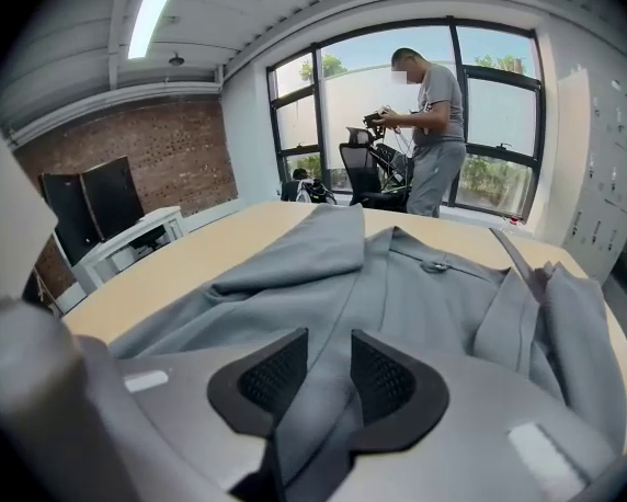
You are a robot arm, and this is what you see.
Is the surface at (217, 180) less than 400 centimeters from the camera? yes
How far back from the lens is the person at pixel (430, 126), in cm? I'd say 62.9 centimeters.
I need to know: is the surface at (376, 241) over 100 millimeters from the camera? yes
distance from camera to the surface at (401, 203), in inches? Somewhere near 42.4 inches.
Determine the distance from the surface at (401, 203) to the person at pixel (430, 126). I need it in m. Around 0.555 meters.
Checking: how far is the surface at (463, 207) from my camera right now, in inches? Somewhere near 53.1 inches.
